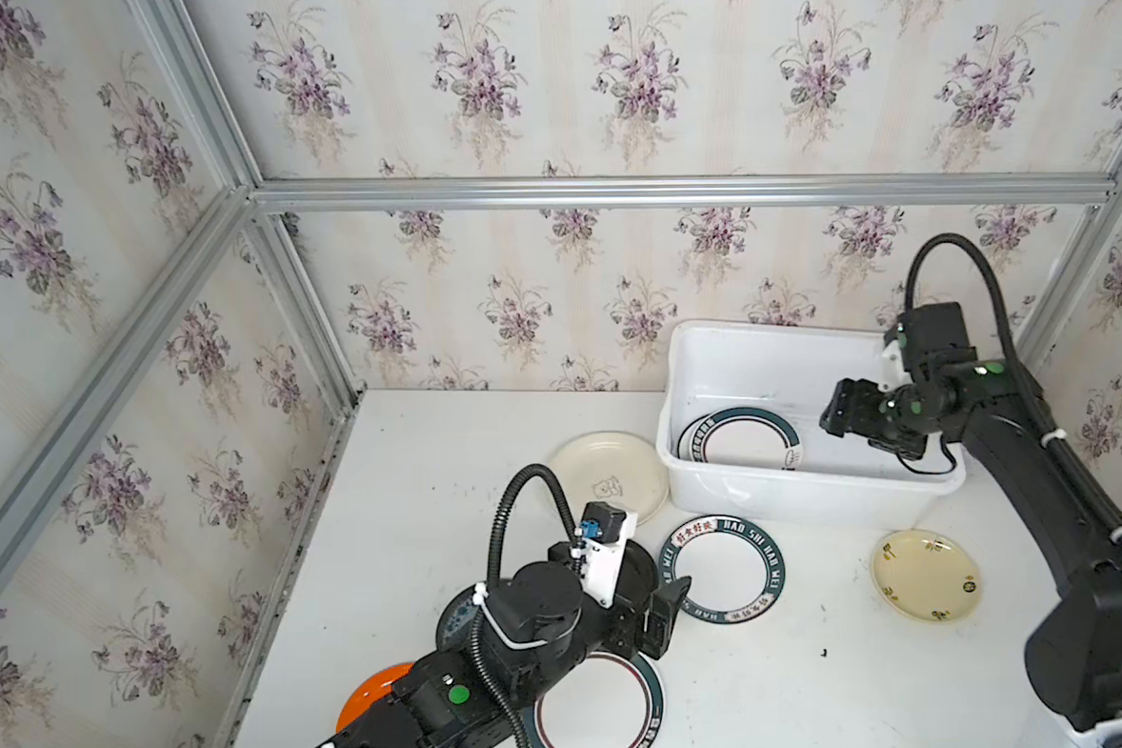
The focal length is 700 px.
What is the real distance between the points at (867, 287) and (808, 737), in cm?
71.1
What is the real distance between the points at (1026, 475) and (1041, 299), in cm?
73.6
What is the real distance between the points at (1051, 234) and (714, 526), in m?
0.68
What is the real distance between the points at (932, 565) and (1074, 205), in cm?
57.7
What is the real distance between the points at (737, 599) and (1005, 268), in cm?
68.9
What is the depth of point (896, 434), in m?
0.77
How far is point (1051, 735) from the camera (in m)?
0.55
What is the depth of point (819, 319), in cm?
120.2
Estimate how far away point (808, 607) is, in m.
0.96
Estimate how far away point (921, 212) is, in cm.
105.5
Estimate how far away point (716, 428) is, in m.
1.16
